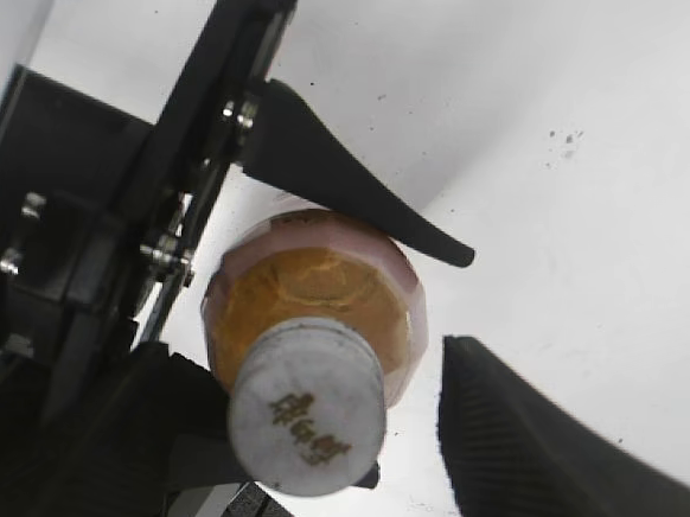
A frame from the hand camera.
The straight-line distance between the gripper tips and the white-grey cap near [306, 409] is 2 cm.
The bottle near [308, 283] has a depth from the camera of 13 cm.
